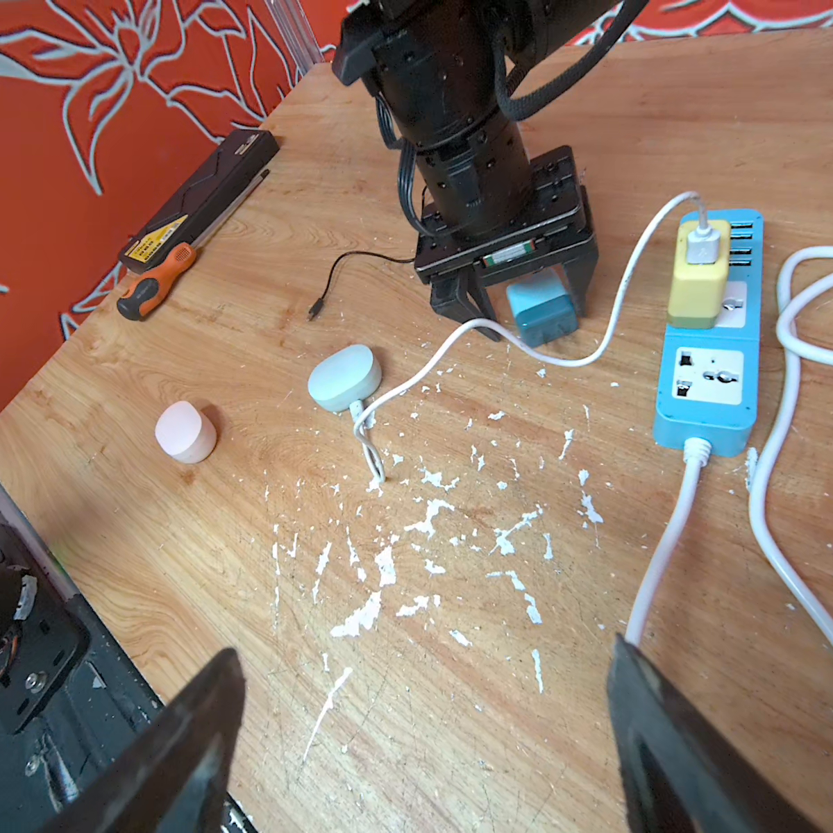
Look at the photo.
Q: How distant is the yellow adapter at (700, 279) from the gripper fingertips? A rough figure will do. Spell it out.
A: twenty-four centimetres
Q: How far laterally do the gripper fingers have to travel to be aligned with the blue power strip at (709, 362)? A rough figure will do. Spell it out.
A: sixteen centimetres to the right
Q: Please report the distance between the lens and the blue power strip at (709, 362). A rough figure will do. Spell it out.
A: twenty-seven centimetres
